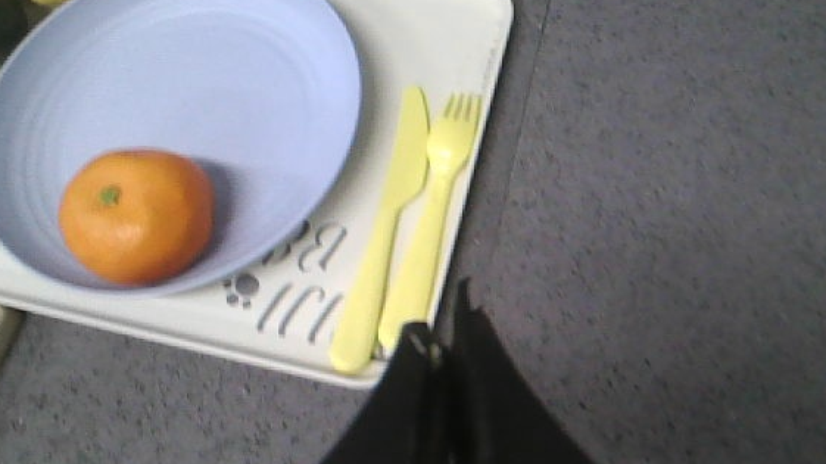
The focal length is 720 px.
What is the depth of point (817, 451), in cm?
33.4
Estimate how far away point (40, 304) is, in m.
0.39
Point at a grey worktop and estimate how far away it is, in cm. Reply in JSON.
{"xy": [704, 162], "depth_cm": 39.9}
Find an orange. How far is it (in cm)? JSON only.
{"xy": [137, 217], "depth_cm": 35.0}
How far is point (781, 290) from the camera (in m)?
0.37
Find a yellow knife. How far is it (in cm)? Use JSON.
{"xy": [383, 230], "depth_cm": 39.4}
